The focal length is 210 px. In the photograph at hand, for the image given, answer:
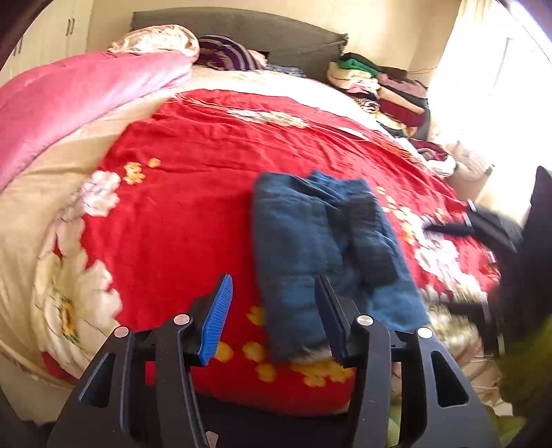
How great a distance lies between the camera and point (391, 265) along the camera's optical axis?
6.36 inches

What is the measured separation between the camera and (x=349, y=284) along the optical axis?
0.528ft

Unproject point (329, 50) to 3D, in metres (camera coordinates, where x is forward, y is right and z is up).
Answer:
(1.484, 0.540, 1.731)

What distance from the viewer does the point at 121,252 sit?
0.529ft

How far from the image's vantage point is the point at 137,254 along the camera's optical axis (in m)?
0.167

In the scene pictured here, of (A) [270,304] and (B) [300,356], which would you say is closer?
(B) [300,356]

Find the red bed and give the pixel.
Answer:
(193, 193)

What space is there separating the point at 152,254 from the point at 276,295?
12.0 centimetres

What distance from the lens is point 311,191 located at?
22.8 centimetres

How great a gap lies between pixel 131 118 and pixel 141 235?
1.328 ft

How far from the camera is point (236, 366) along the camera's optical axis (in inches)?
5.64

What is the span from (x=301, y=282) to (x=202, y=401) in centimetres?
13.3

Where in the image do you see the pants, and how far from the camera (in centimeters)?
(321, 248), 17.9 centimeters

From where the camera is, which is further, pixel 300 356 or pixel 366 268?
pixel 366 268

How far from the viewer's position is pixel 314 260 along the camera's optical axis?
17.1 centimetres

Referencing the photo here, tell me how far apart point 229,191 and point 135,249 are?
0.131 meters

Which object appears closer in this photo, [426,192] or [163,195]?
[163,195]

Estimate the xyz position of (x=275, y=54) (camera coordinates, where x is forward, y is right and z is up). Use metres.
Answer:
(1.488, 0.014, 1.610)

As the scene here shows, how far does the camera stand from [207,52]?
3.554ft
